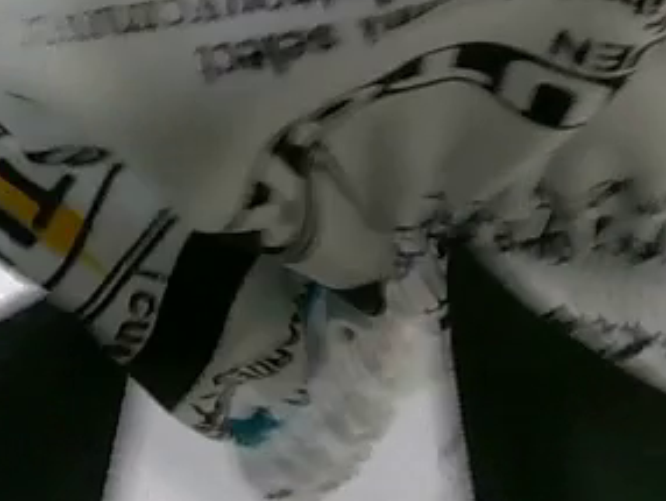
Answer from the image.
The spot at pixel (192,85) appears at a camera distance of 8 cm.
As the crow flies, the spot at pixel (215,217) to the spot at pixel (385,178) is 2 cm.
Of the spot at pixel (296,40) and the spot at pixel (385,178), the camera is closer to the spot at pixel (296,40).
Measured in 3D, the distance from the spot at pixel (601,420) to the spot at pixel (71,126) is 5 cm.
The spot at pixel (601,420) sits 8 cm from the camera.
